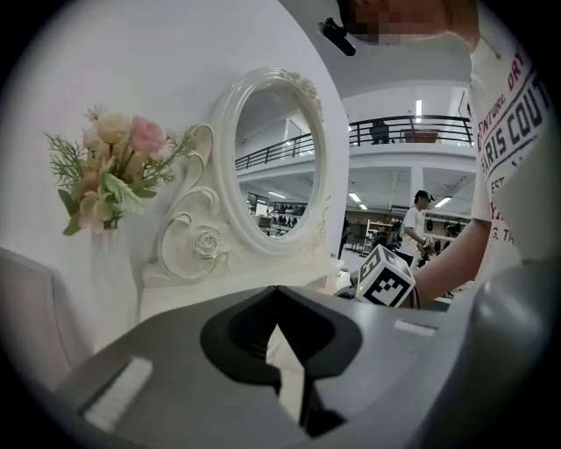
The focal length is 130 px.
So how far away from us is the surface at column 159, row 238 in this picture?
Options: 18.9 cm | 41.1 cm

18.9 cm

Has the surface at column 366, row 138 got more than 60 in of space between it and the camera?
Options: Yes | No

Yes

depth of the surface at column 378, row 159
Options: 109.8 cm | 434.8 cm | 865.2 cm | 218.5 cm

218.5 cm

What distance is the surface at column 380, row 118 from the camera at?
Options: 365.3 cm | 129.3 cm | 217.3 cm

217.3 cm

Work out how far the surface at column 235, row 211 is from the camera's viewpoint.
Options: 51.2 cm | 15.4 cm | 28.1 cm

28.1 cm

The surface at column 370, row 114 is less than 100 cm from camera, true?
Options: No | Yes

No

